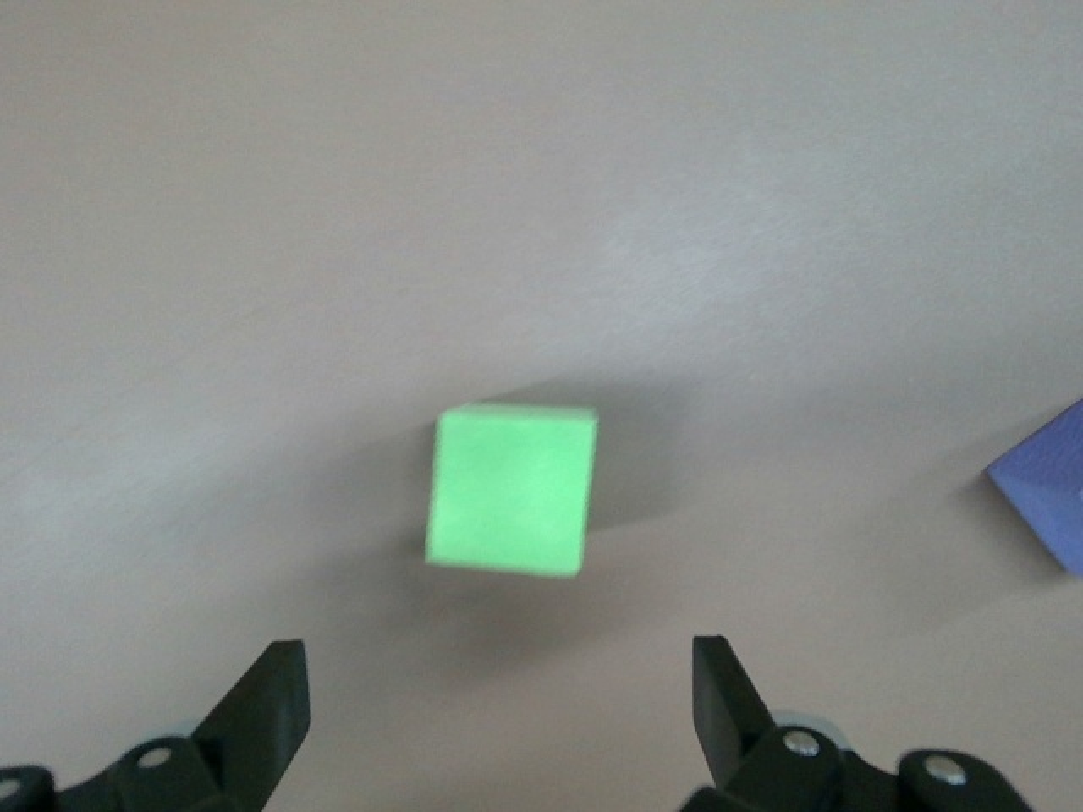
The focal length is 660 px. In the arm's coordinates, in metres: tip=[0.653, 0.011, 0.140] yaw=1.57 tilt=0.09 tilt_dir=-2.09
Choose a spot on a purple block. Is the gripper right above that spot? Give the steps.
Purple block: at (1048, 491)
Going straight down, the gripper lands at: (533, 548)
Gap right in the image ~ 0.205 m
Gap up in the image ~ 0.016 m
Image right, in the arm's axes = (cos(yaw), sin(yaw)) = (cos(1.57), sin(1.57)) = (0.001, 1.000)
Image up, in the arm's axes = (-sin(yaw), cos(yaw)) = (-1.000, 0.001)
Move = gap right * image right + gap up * image up = 0.205 * (0.001, 1.000) + 0.016 * (-1.000, 0.001) = (-0.016, 0.205) m
Target = tip + move = (0.653, 0.011) + (-0.016, 0.205) = (0.637, 0.216) m
Length of the move = sqrt((-0.016)**2 + 0.205**2) = 0.206 m
Lined up (within 0.02 m)? 0.206 >= 0.02, so no
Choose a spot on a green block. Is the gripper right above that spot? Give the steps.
Green block: at (511, 491)
Going straight down, the gripper lands at: (533, 548)
Gap right in the image ~ -0.008 m
Gap up in the image ~ 0.022 m
Image right, in the arm's axes = (cos(yaw), sin(yaw)) = (cos(1.57), sin(1.57)) = (0.001, 1.000)
Image up, in the arm's axes = (-sin(yaw), cos(yaw)) = (-1.000, 0.001)
Move = gap right * image right + gap up * image up = -0.008 * (0.001, 1.000) + 0.022 * (-1.000, 0.001) = (-0.022, -0.008) m
Target = tip + move = (0.653, 0.011) + (-0.022, -0.008) = (0.631, 0.003) m
Length of the move = sqrt((-0.022)**2 + (-0.008)**2) = 0.023 m
Lined up (within 0.02 m)? 0.023 >= 0.02, so no
